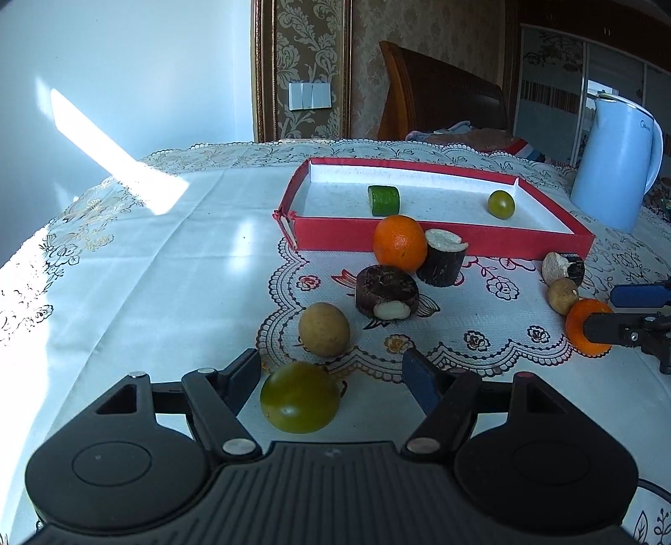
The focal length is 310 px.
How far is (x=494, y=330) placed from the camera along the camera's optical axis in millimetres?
189

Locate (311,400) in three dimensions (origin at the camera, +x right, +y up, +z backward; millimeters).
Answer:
(-8, -48, -119)

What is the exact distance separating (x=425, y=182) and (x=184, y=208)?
0.31m

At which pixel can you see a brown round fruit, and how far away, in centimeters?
(323, 329), 16.3 centimeters

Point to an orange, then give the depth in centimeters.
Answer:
[399, 243], 20.6 centimeters

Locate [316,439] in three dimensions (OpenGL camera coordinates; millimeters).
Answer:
(-7, -73, -130)

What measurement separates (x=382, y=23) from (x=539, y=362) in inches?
54.59

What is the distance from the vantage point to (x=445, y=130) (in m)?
1.36

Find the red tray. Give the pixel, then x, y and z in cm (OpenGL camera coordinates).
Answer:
(500,239), at (14.8, 3.5, -24.6)

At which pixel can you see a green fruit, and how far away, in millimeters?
(299,396), 118 millimeters

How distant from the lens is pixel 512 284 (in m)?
0.23

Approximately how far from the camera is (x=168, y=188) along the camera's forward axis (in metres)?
0.40

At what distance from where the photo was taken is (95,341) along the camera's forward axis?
164 millimetres

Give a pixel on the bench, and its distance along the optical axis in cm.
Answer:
[126, 259], 24.7 cm

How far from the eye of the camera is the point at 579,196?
41.8cm

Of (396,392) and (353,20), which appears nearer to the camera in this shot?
(396,392)

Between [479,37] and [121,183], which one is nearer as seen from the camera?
[121,183]

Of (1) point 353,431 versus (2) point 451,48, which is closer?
(1) point 353,431

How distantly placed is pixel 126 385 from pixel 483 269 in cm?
26.0

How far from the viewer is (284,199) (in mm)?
272

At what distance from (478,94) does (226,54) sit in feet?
5.74

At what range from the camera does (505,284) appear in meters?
0.23
